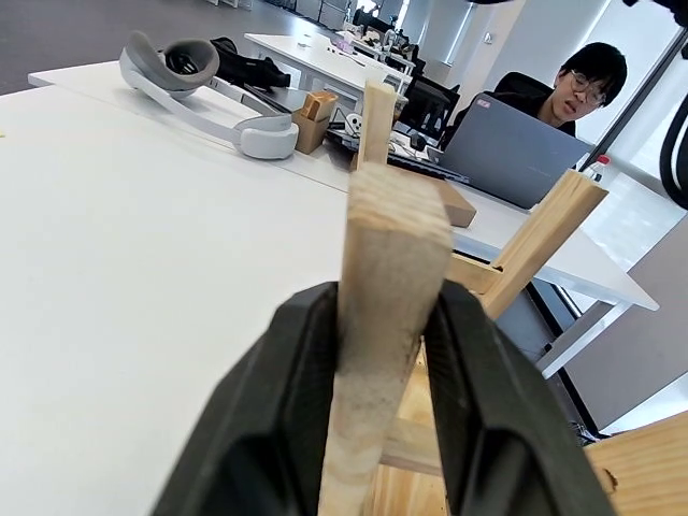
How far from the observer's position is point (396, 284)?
0.074 metres

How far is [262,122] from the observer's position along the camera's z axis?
566mm

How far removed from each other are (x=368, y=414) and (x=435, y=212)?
0.064m

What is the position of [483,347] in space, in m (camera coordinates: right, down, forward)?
(0.023, 0.014, 0.064)

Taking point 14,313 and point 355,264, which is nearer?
point 355,264

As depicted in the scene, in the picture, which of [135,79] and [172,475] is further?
[135,79]

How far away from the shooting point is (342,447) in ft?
0.352

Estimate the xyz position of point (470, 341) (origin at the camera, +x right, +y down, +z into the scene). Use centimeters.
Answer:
(2.1, 1.3, 6.5)

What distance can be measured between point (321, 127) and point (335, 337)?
723mm

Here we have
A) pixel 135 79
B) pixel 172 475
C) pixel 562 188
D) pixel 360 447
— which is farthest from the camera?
pixel 135 79

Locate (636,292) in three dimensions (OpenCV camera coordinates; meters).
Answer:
(0.689, 0.046, 0.823)

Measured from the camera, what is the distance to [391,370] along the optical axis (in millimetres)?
90

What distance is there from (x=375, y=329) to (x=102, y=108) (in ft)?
2.282

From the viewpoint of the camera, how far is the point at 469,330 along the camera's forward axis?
0.068 metres

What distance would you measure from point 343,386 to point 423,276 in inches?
1.57

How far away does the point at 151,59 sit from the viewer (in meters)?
0.540

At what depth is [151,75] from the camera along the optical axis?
0.553 metres

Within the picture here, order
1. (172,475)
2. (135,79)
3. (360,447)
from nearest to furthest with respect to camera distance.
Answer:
1. (172,475)
2. (360,447)
3. (135,79)

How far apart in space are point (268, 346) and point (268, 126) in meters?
0.606

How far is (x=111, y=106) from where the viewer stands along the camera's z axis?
55.1cm

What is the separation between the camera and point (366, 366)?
0.087 metres

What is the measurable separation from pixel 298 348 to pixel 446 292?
0.039 metres

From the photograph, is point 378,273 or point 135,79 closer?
point 378,273
